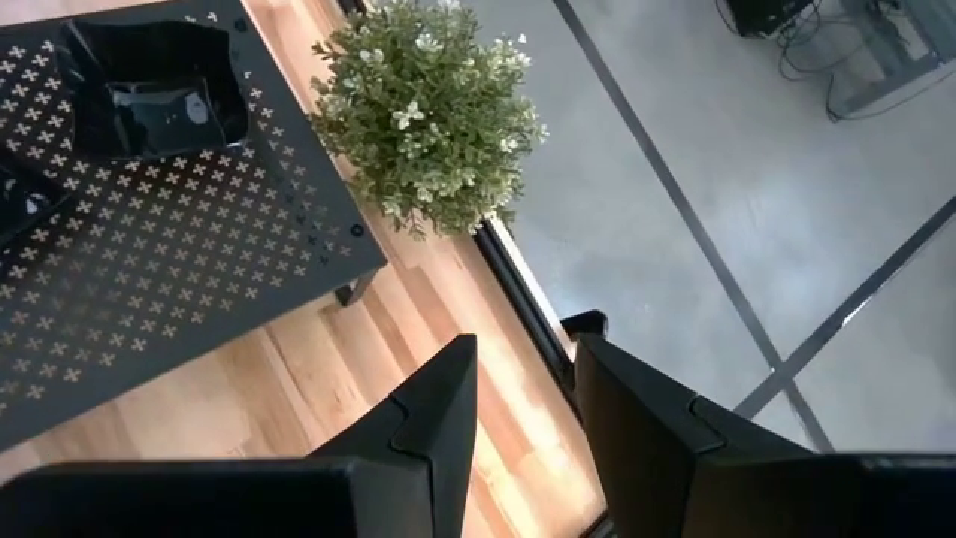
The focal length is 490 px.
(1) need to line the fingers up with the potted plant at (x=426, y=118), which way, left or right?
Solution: My answer: left.
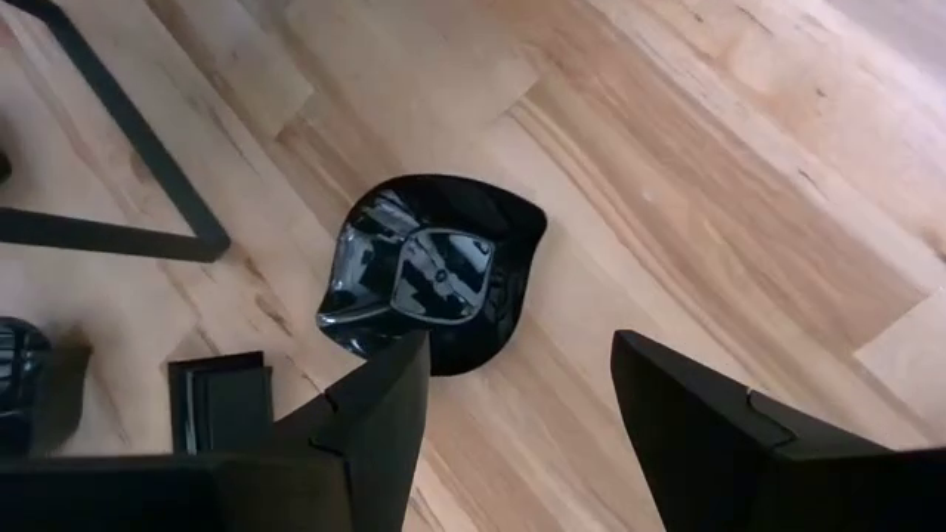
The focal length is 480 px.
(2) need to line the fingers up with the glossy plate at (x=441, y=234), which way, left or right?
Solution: My answer: left.
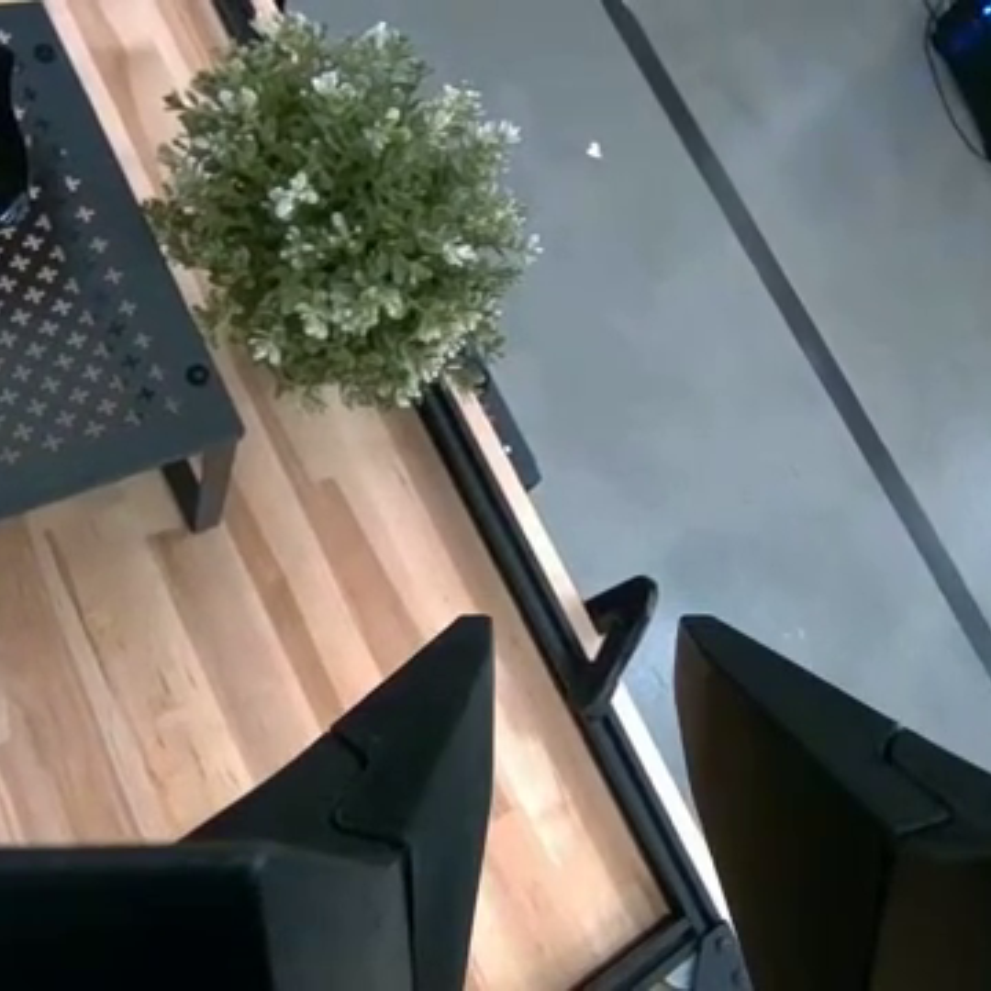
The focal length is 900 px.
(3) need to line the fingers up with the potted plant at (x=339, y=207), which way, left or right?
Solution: My answer: left.
